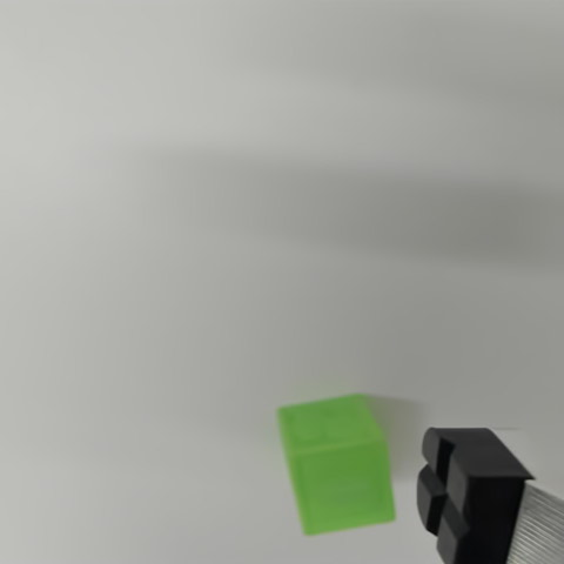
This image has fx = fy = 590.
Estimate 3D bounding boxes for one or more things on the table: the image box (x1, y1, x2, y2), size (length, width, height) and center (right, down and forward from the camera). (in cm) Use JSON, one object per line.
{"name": "green cube", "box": [277, 395, 395, 535], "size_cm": [5.3, 5.1, 5.7], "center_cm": [2.9, 10.2, 35.5]}

